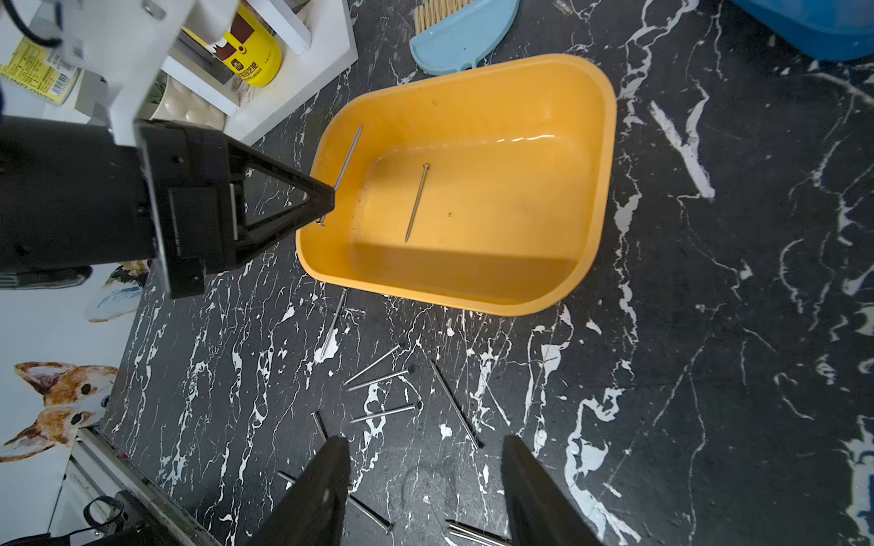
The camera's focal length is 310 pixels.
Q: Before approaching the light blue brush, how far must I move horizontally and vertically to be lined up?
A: Roughly 3.5 cm to the right and 16.5 cm up.
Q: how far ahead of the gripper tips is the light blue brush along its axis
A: 34.8 cm or so.
